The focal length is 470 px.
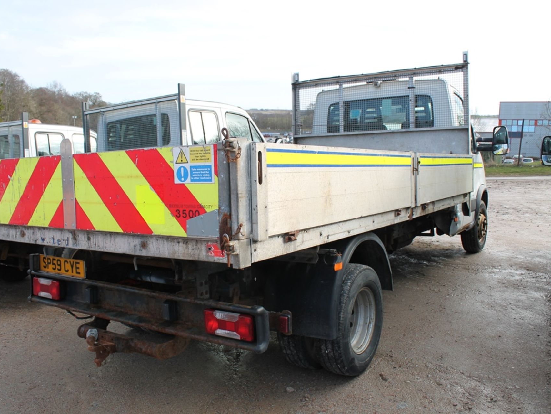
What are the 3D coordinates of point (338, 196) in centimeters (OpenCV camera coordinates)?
(41, -7, 301)

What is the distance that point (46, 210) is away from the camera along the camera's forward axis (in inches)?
126

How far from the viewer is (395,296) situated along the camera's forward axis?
5613 millimetres

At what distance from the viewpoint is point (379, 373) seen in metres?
3.59

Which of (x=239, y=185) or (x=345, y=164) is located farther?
(x=345, y=164)

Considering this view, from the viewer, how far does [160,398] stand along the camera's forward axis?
10.6 feet

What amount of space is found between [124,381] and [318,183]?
212cm

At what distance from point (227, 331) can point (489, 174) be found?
29.1 m

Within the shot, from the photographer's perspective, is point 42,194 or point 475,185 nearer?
point 42,194

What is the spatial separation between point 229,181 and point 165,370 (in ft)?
6.74

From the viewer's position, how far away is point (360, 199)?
3277 mm

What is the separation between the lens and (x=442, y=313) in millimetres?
5020

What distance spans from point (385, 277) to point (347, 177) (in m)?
1.26

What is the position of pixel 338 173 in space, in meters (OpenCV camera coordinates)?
(0.40, -0.21, 3.02)

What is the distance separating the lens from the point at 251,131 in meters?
7.19

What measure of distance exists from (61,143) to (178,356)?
6.55 ft

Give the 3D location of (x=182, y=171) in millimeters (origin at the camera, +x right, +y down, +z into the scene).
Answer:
(-500, -191, 2512)

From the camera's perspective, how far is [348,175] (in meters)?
3.12

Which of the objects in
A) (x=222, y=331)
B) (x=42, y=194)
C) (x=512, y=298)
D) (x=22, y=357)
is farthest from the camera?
(x=512, y=298)

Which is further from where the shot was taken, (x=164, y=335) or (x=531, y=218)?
(x=531, y=218)

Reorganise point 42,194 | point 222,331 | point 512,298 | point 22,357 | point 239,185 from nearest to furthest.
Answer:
point 239,185 → point 222,331 → point 42,194 → point 22,357 → point 512,298

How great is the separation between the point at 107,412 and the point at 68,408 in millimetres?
280

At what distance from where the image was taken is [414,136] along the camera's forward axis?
6224 millimetres
